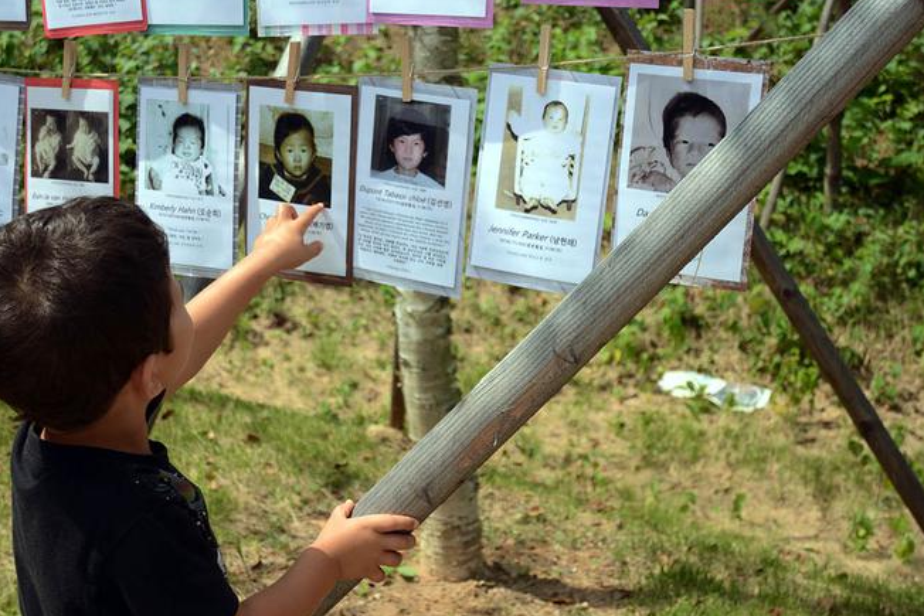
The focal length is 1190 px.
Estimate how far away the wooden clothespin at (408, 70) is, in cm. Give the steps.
Edge pixels: (406, 28), (408, 102)
Actual size ~ 15.5 cm
Apparent size = sqrt((408 - 406)**2 + (102 - 28)**2) = 74 px
Depth = focal length * actual size / apparent size = 1190 * 15.5 / 74 = 249.3 cm
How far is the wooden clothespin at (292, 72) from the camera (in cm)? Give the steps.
Edge pixels: (295, 40), (289, 104)
Actual size ~ 14.2 cm
Apparent size = sqrt((295 - 289)**2 + (104 - 40)**2) = 64 px
Depth = focal length * actual size / apparent size = 1190 * 14.2 / 64 = 264.0 cm
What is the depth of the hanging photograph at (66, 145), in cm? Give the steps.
Edge pixels: (54, 78), (54, 205)
Actual size ~ 30.3 cm
Apparent size = 205 - 78 = 127 px
Depth = focal length * actual size / apparent size = 1190 * 30.3 / 127 = 283.9 cm
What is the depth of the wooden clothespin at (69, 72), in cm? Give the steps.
Edge pixels: (70, 38), (67, 98)
Actual size ~ 14.3 cm
Apparent size = sqrt((70 - 67)**2 + (98 - 38)**2) = 60 px
Depth = focal length * actual size / apparent size = 1190 * 14.3 / 60 = 283.6 cm
